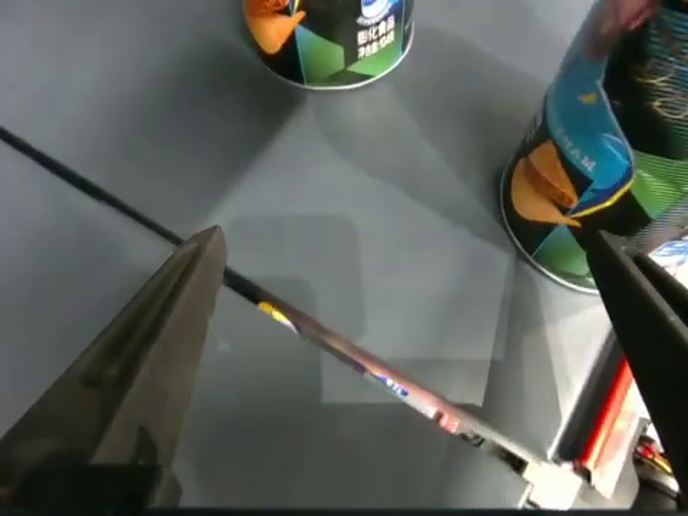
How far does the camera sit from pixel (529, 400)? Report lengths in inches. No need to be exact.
The camera is 5in from pixel (529, 400).
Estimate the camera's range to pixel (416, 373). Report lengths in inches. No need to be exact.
It's roughly 6in from the lens.
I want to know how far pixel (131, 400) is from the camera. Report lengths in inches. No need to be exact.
Somewhere near 3in.
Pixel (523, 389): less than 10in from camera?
yes
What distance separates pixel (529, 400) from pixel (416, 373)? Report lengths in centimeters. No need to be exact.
I'd say 4cm.
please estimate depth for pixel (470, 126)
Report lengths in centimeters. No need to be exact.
18cm, roughly.
